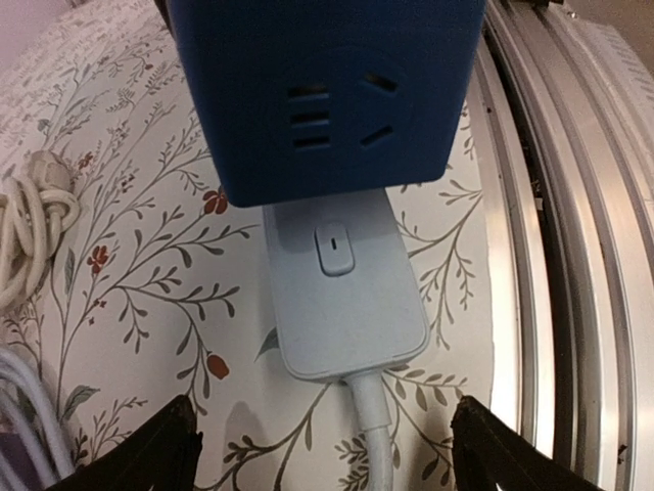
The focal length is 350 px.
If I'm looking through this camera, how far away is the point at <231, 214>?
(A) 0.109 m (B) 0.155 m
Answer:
(B) 0.155 m
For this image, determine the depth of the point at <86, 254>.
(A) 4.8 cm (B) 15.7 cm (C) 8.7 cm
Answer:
(B) 15.7 cm
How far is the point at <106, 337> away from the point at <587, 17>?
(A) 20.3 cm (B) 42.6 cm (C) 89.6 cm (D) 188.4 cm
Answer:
(B) 42.6 cm
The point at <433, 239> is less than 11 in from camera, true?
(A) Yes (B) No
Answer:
(A) Yes
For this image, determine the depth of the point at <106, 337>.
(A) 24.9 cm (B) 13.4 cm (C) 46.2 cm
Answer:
(B) 13.4 cm
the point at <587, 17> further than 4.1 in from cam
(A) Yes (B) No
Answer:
(A) Yes
